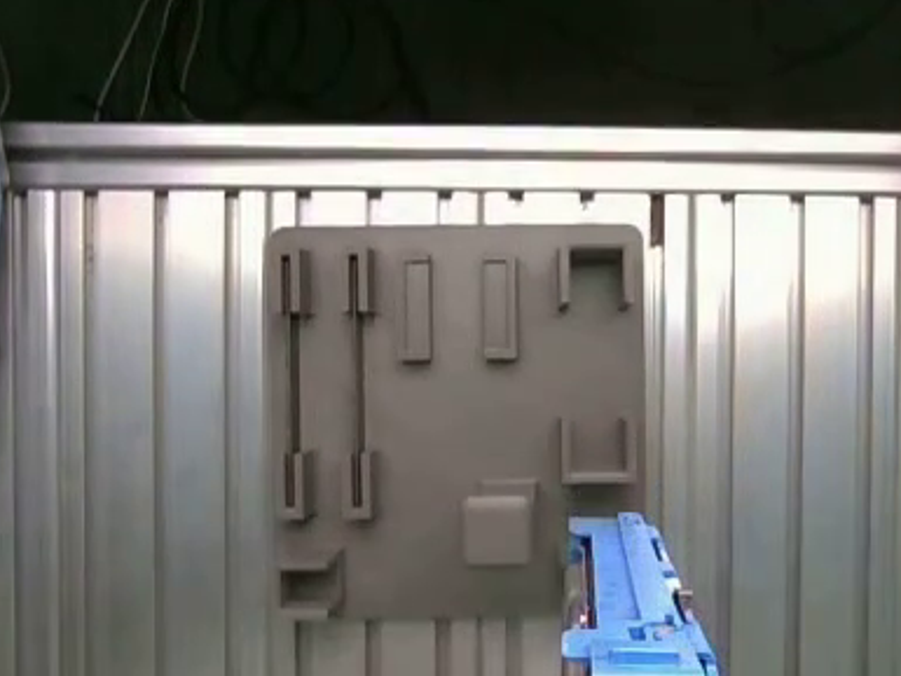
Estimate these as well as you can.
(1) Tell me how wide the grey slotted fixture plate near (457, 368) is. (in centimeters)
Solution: 20.3 centimeters or so.
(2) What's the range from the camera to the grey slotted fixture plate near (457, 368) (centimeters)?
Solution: Its depth is about 51.2 centimeters.
